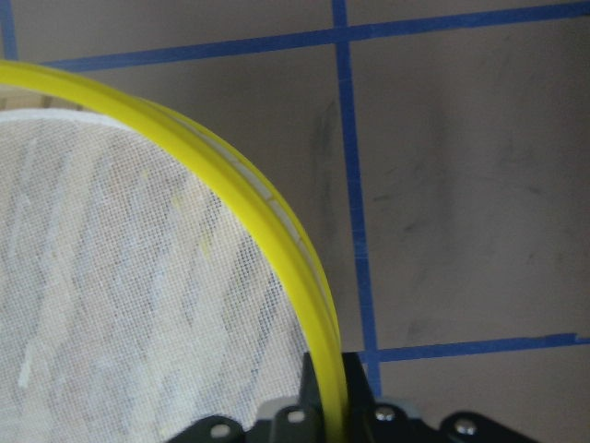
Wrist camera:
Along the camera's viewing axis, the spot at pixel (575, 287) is 31.5 cm out.
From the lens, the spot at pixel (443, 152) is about 30.8 cm away.
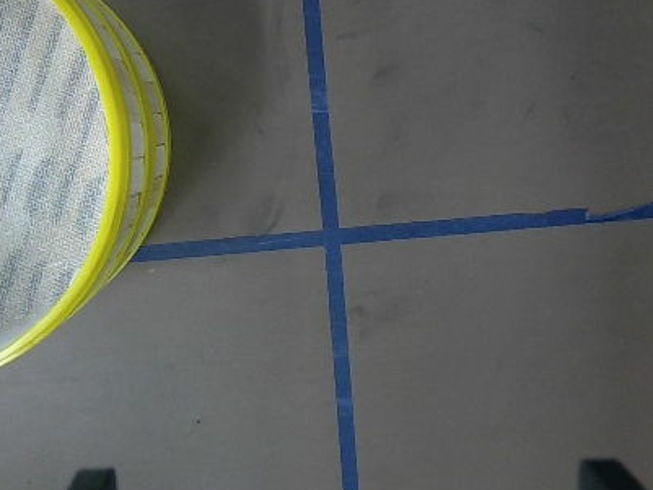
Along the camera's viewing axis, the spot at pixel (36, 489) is 48.1 cm out.
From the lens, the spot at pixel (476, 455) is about 48.5 cm away.
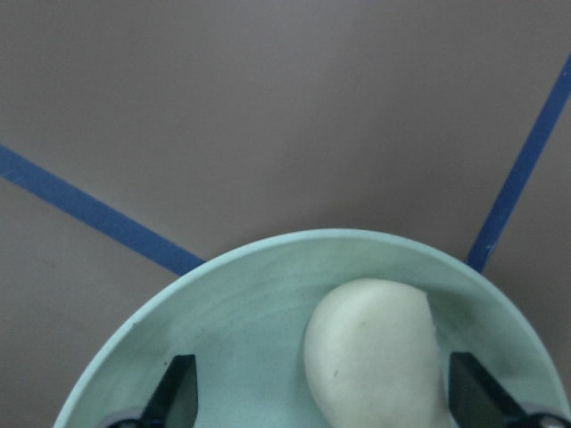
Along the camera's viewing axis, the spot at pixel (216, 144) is 16.7 cm out.
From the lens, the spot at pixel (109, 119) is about 16.0 cm away.
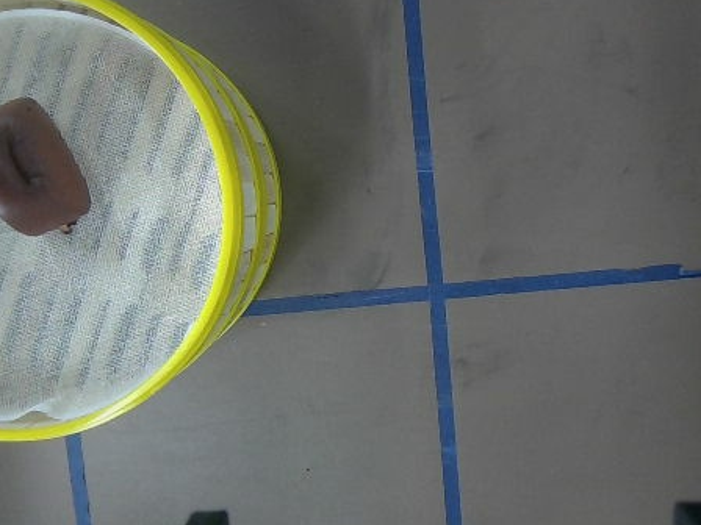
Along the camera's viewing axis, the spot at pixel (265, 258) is 42.7 cm out.
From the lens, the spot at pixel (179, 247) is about 37.6 cm away.
